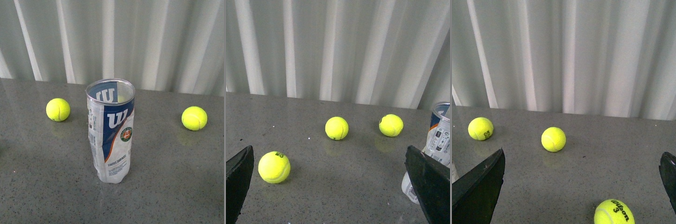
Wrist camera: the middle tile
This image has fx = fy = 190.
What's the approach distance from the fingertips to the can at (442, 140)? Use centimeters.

15.5 centimeters

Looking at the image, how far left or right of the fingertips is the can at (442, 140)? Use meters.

0.199 meters to the right

